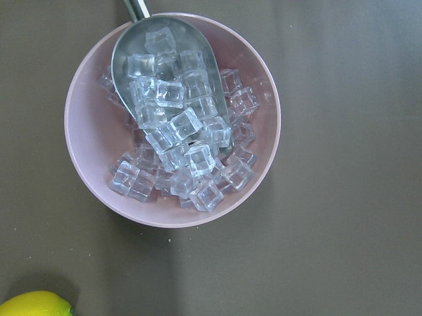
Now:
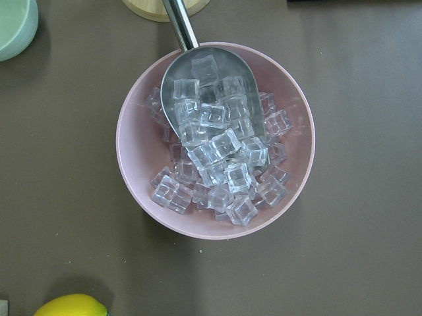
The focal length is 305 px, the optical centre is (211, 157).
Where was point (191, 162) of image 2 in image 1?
[150, 146]
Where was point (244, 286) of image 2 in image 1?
[216, 274]
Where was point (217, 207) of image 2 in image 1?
[180, 193]
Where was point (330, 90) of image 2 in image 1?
[301, 66]
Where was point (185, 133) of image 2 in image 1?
[142, 114]
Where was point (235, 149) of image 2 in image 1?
[195, 129]
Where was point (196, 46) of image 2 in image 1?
[146, 16]
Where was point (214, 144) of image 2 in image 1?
[173, 125]
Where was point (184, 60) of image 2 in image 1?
[136, 33]
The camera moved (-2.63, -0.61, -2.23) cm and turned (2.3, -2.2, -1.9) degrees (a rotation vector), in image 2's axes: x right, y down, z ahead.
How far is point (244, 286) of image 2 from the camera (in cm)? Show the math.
In image 1: (216, 274)
Lens distortion: small
Without the rotation = (216, 274) rotated by (-2.3, 2.2, 1.9) degrees = (224, 289)
Parallax in x = 224 - 244 = -20 px
Pixels from centre = 224 - 211 = 13 px
Depth = (focal length * move right - pixels from centre * move ahead) / parallax = (305 * (-2.63) - 13 * (-2.23)) / (-20) = (-802.15 - (-28.99)) / (-20) = -773.16 / (-20) = 38.7 cm
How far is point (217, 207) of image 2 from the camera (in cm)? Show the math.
In image 1: (180, 193)
Lens distortion: small
Without the rotation = (180, 193) rotated by (-2.3, 2.2, 1.9) degrees = (190, 204)
Parallax in x = 190 - 217 = -27 px
Pixels from centre = 190 - 211 = -21 px
Depth = (focal length * move right - pixels from centre * move ahead) / parallax = (305 * (-2.63) - (-21) * (-2.23)) / (-27) = (-802.15 - 46.83) / (-27) = -848.98 / (-27) = 31.4 cm
